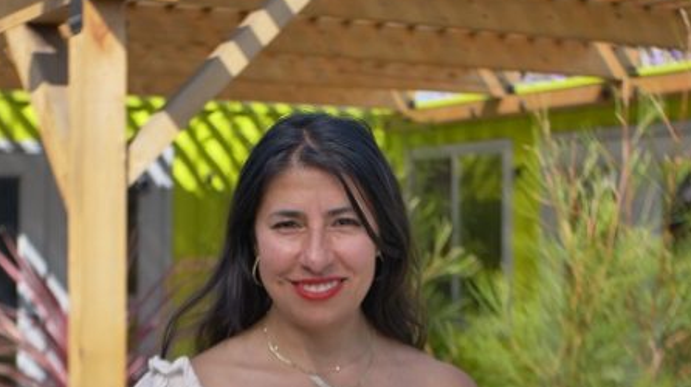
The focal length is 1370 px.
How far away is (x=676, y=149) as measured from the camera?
13.0 ft

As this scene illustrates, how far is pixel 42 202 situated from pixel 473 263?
3.75 meters

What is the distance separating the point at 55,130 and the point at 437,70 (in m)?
4.17

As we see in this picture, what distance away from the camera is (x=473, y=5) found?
602 centimetres

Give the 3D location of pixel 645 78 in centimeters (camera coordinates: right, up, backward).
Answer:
(160, 61, -742)

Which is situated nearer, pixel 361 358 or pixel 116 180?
pixel 361 358

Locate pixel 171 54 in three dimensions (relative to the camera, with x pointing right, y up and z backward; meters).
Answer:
(-0.93, 0.74, -7.28)

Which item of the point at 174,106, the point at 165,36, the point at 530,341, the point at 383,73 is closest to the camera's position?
the point at 530,341

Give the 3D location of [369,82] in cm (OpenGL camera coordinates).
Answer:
(15, 68, -852)

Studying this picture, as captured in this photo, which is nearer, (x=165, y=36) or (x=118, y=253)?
(x=118, y=253)

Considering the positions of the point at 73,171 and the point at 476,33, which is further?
the point at 476,33

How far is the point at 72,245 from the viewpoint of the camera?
431cm

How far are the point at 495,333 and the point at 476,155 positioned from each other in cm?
517

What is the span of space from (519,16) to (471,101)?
2.57m

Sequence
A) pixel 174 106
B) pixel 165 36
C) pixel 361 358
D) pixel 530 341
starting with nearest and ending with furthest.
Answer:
pixel 361 358 < pixel 530 341 < pixel 174 106 < pixel 165 36

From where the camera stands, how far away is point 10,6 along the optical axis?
480 cm

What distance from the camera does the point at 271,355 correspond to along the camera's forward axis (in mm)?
1677

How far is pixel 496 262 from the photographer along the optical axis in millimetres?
8812

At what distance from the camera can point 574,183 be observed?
12.2ft

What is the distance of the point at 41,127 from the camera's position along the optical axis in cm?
449

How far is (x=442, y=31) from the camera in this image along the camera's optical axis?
7047mm

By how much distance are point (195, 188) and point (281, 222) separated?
7869mm

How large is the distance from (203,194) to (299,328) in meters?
7.85
